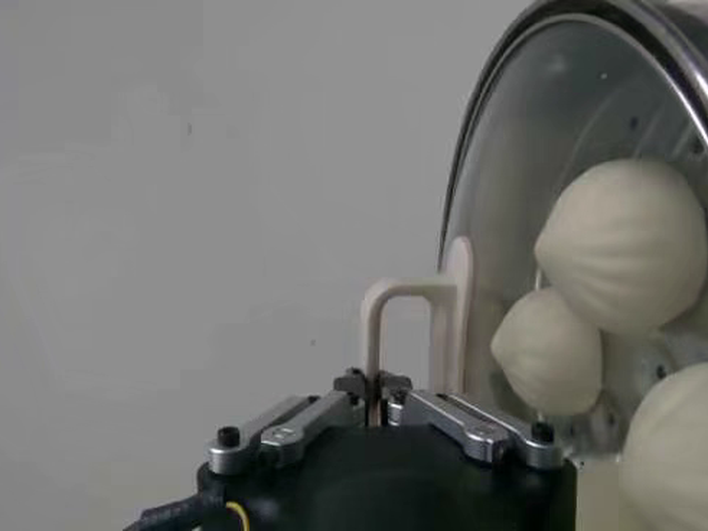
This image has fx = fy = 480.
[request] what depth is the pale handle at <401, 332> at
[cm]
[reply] The camera is 53.0 centimeters from the pale handle at <401, 332>.
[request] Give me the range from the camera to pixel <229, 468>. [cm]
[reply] About 14.0 centimeters.
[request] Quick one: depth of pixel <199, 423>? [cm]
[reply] Depth: 52.5 centimeters.
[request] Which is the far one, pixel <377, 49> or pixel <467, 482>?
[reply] The farther one is pixel <377, 49>.
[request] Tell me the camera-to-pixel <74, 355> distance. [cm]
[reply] Roughly 50.8 centimeters from the viewpoint.
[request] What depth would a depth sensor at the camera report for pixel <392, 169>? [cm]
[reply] Maybe 51.6 centimeters.
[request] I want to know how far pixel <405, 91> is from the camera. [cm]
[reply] Close to 51.1 centimeters.
